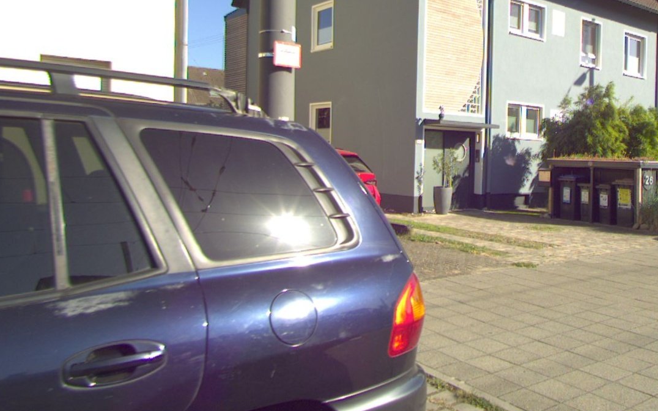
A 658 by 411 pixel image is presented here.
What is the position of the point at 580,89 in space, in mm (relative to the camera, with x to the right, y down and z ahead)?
(7912, -3509, 18084)

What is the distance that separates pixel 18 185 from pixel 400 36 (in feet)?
46.7

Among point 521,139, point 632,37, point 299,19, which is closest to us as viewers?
point 299,19

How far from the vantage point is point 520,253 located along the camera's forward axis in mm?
8883

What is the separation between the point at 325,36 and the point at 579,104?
8210mm

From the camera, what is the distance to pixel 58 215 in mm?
1664

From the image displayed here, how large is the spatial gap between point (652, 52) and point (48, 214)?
2301 cm

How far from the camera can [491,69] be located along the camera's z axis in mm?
15855

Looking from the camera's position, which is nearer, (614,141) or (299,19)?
(299,19)

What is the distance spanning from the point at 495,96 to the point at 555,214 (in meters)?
3.65

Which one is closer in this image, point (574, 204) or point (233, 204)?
point (233, 204)

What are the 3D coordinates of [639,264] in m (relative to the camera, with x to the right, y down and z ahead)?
(4.35, 0.82, 8.04)

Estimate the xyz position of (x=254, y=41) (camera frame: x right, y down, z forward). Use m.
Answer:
(-2.59, -5.66, 21.94)

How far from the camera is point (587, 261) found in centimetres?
821

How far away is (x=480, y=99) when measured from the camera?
15.9 m

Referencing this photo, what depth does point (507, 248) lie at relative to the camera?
9.25m

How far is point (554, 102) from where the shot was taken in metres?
17.4

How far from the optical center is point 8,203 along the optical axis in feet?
5.38

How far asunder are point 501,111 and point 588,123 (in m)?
2.46

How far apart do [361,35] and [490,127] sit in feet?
14.1

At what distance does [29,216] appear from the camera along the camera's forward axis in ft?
5.40

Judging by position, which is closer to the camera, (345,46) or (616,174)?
(616,174)

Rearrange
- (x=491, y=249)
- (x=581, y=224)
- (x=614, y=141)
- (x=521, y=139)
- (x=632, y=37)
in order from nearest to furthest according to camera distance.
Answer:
(x=491, y=249) → (x=581, y=224) → (x=614, y=141) → (x=521, y=139) → (x=632, y=37)
